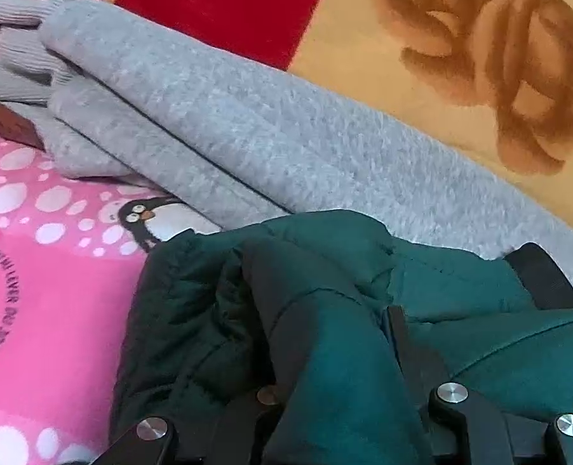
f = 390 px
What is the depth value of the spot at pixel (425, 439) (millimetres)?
69 millimetres
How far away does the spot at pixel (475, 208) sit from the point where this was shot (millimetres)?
218 millimetres
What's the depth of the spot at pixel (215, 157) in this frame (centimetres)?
17.0 centimetres
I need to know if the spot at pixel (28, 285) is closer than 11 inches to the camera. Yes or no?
Yes
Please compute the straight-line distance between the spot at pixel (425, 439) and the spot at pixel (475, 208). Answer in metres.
0.182 metres
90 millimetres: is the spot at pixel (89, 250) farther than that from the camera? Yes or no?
Yes
